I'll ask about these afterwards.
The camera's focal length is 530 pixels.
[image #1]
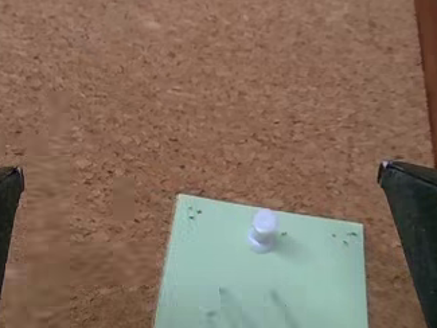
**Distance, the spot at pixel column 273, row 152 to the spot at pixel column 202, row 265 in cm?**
around 4.2 cm

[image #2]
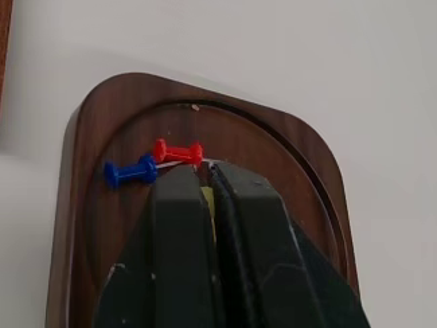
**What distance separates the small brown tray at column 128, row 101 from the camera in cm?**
around 14.6 cm

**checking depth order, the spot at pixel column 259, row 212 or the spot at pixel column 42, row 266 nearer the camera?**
the spot at pixel column 259, row 212

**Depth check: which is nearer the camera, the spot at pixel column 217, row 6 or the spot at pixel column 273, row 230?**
the spot at pixel column 273, row 230

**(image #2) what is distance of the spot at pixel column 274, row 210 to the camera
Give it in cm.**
around 7.7 cm

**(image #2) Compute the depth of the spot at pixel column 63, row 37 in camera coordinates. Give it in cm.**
around 15.1 cm

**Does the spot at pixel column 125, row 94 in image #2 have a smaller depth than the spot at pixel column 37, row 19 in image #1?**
yes

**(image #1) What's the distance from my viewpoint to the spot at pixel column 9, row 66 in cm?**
around 16.6 cm

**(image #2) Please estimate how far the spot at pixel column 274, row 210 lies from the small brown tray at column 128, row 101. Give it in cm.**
around 8.1 cm

